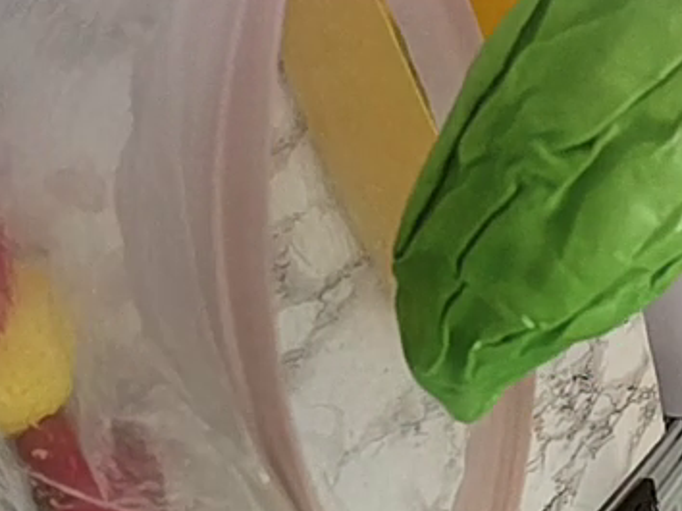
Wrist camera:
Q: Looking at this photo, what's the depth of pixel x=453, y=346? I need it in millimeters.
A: It's roughly 88 millimeters from the lens.
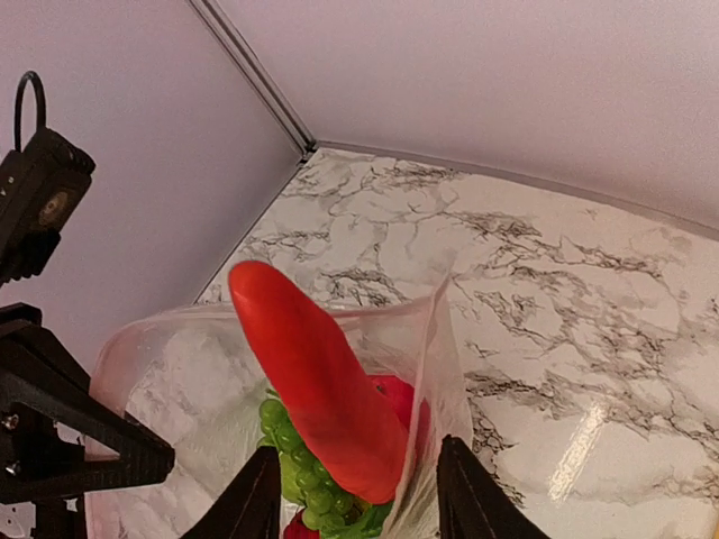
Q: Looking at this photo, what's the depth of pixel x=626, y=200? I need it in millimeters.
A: It's roughly 364 millimeters from the lens.
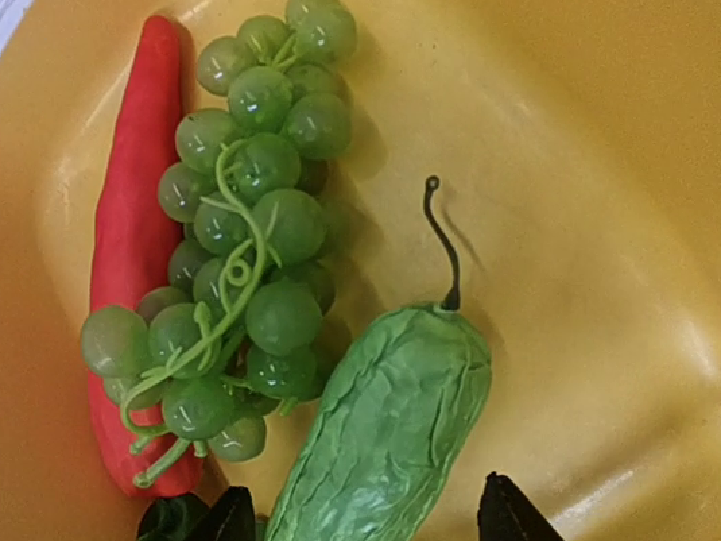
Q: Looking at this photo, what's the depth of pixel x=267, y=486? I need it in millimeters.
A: It's roughly 159 millimeters from the lens.
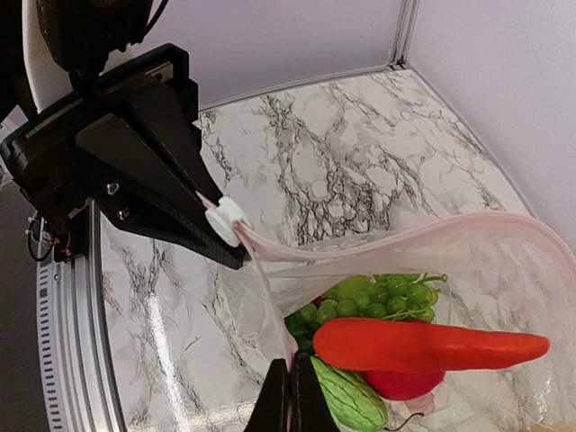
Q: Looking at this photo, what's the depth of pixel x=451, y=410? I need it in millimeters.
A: It's roughly 295 millimeters from the lens.
